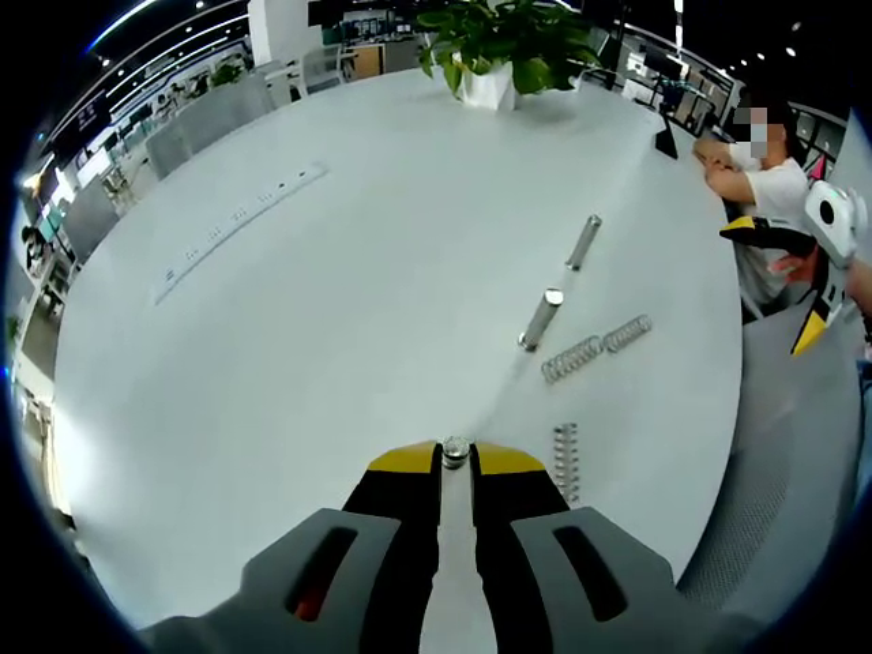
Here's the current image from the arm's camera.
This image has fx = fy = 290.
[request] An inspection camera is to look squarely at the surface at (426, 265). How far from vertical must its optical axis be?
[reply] 0°.
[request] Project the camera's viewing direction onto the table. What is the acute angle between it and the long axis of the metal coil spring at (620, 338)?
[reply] 70°.
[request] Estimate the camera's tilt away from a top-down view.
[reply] 30°.
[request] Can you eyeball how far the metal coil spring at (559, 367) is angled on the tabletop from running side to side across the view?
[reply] 24°.
